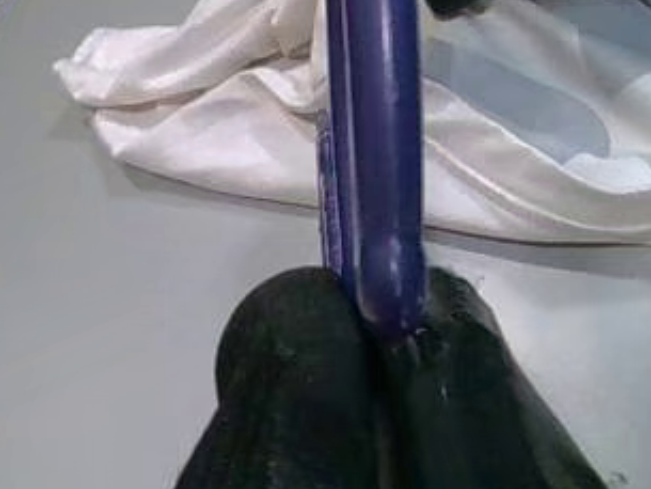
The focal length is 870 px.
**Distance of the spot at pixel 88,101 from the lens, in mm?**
488

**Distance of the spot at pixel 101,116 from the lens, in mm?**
481

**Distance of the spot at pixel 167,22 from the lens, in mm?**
539

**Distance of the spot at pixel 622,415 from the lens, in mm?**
242

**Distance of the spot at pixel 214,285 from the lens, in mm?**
359

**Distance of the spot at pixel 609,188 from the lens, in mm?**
256

